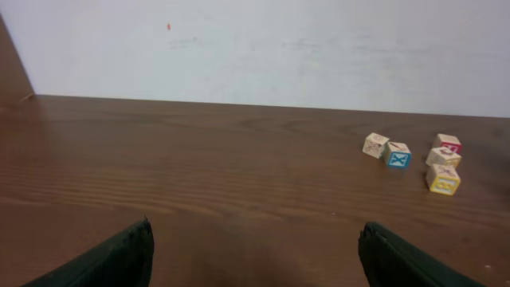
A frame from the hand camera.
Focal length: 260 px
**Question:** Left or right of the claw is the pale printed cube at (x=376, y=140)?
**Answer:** Right

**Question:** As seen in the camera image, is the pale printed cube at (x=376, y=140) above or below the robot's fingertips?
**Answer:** Above

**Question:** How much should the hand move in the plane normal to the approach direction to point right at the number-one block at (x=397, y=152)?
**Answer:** Right 0.222 m / down 0.117 m

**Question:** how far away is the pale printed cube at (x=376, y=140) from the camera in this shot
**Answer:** 0.429 m

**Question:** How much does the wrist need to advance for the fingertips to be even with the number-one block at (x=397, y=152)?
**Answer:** 0.286 m

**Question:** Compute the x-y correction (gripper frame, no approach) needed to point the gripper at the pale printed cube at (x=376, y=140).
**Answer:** Right 0.201 m / down 0.111 m

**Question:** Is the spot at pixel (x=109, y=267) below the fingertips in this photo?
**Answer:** Yes

